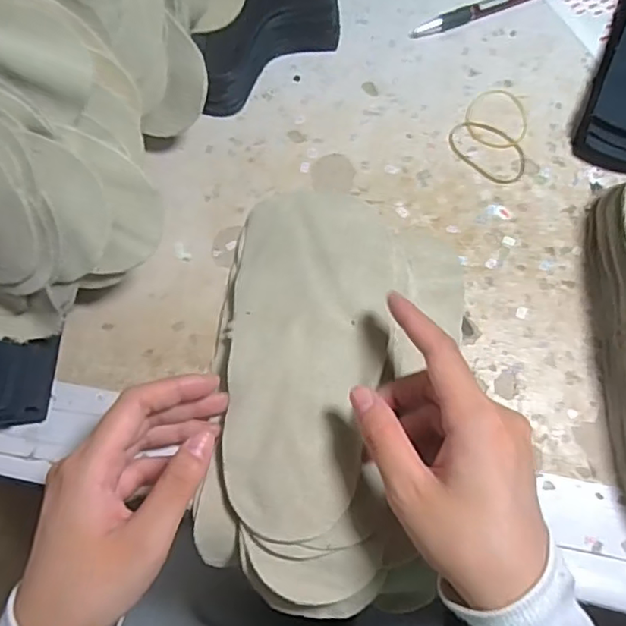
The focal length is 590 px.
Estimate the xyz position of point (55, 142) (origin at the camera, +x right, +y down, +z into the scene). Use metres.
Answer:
(-0.119, -0.079, 0.276)

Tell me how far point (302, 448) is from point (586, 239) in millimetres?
221

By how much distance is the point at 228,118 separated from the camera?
0.405 metres

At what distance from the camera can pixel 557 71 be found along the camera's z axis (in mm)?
410

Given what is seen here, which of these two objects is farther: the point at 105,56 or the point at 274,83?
the point at 274,83

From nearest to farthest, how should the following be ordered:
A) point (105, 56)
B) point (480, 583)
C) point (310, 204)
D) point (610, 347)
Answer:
point (480, 583) → point (105, 56) → point (610, 347) → point (310, 204)

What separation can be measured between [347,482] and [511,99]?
0.934 ft

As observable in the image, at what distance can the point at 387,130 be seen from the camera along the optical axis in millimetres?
398

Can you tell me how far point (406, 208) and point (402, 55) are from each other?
0.124 metres

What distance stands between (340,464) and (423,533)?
2.72 inches

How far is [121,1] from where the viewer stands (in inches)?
11.90

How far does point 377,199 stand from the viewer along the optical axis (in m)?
0.381

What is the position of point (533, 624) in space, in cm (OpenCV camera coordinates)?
(8.7, 12.3, 22.9)

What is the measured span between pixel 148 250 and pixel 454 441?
18.8 cm

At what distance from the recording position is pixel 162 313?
36.3 cm

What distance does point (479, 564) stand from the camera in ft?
0.764

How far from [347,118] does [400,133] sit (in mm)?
38

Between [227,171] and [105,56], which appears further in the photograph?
[227,171]

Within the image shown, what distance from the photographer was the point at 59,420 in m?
0.345

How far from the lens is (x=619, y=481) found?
1.037 feet

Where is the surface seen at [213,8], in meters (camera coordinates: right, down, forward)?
(-0.064, -0.195, 0.378)

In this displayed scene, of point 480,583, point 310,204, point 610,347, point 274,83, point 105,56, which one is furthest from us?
point 274,83

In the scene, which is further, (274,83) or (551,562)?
(274,83)
